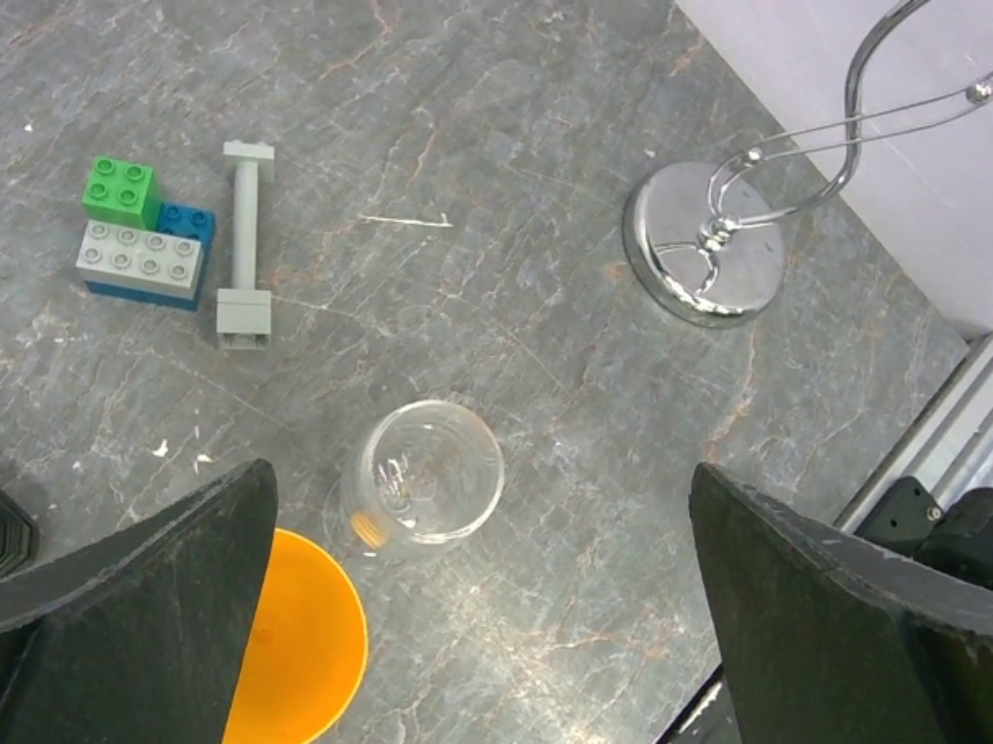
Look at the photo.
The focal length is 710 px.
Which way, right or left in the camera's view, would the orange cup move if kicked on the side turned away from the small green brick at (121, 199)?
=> left
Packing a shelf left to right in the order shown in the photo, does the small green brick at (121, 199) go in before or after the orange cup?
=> before
